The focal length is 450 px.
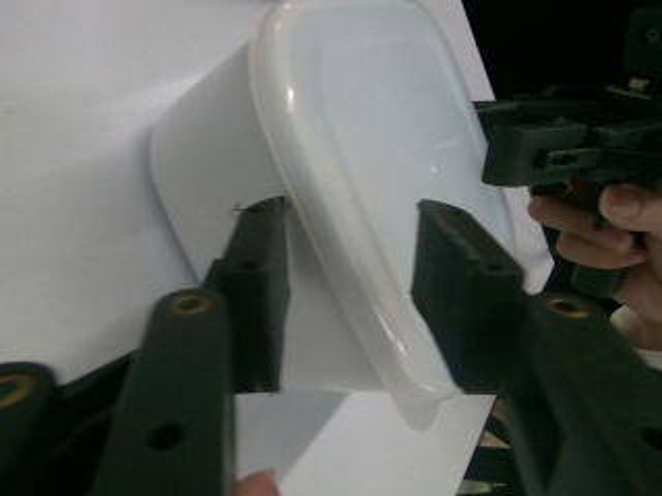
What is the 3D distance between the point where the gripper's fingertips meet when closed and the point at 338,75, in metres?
0.039

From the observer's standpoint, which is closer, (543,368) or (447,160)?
(543,368)

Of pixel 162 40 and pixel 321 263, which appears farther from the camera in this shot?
pixel 162 40

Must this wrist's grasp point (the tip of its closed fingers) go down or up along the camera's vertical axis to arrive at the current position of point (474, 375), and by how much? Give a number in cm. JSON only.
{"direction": "down", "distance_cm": 2.8}

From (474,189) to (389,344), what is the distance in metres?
0.091

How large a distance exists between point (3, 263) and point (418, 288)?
9.7cm

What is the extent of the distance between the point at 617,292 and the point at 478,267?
0.234 m

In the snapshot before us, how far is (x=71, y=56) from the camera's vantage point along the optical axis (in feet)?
0.419

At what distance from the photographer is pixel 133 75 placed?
14.3 cm

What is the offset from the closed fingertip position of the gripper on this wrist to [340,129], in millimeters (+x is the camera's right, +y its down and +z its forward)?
(0, -24, 2)

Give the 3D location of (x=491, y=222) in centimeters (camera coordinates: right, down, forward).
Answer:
(6.4, -1.0, 18.1)

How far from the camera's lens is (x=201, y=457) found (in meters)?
0.045

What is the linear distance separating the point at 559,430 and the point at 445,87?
0.446ft

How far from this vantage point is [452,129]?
6.52 inches

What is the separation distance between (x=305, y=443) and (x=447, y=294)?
104 millimetres

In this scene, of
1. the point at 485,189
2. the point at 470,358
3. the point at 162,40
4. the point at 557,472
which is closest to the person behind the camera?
the point at 557,472

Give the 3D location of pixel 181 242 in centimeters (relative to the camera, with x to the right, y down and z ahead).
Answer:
(-4.7, -0.2, 14.1)

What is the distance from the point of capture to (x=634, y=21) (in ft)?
0.701

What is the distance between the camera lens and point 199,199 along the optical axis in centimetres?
12.0

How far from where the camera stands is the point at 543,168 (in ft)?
0.600

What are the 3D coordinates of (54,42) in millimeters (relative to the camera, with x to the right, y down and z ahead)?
(-79, -59, 125)

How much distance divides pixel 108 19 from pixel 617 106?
8.58 inches

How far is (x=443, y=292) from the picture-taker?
3.52 inches

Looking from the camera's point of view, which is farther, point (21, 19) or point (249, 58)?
point (21, 19)

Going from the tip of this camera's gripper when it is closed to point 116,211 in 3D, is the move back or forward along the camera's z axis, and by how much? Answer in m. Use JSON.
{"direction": "forward", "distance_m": 0.020}

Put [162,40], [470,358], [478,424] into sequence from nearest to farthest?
[470,358], [162,40], [478,424]

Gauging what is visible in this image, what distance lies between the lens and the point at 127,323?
0.123 meters
